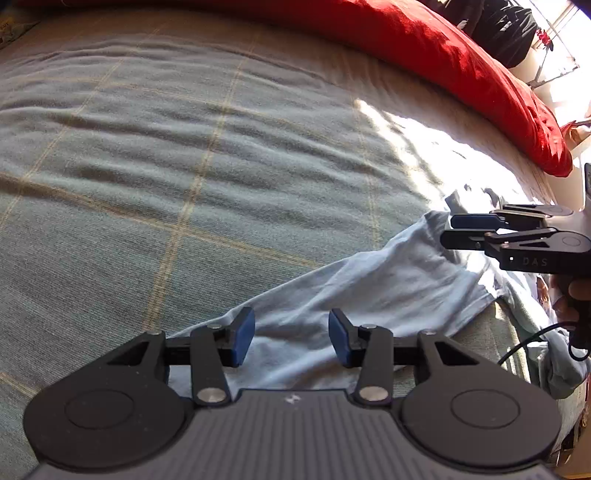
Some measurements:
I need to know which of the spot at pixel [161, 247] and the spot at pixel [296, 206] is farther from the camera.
spot at pixel [296, 206]
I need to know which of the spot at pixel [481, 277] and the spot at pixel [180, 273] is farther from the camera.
spot at pixel [481, 277]
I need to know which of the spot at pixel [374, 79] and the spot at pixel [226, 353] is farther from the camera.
spot at pixel [374, 79]
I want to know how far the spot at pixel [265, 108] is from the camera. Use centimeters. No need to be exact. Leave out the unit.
27
